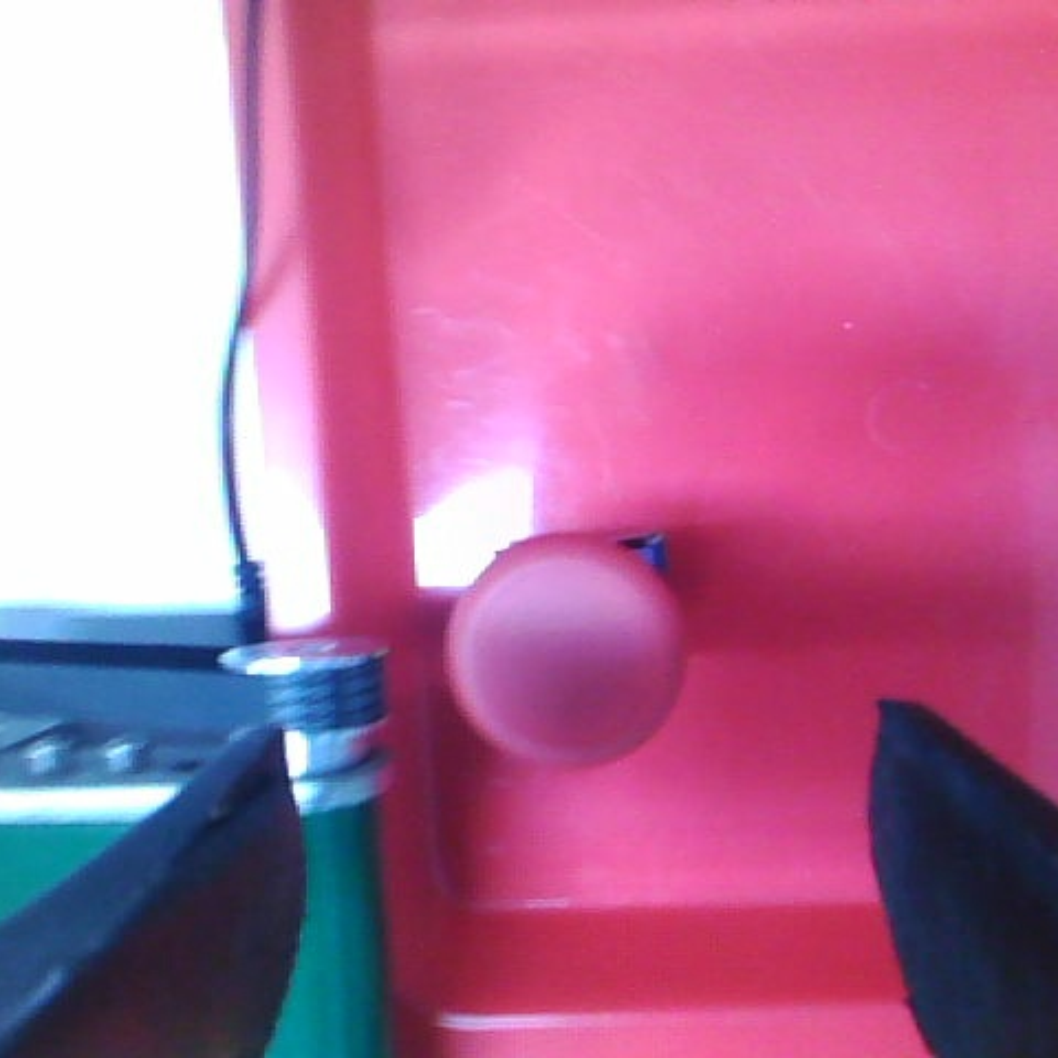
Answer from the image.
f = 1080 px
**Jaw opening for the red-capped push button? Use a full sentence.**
The red-capped push button is approximately 3.8 centimeters in width.

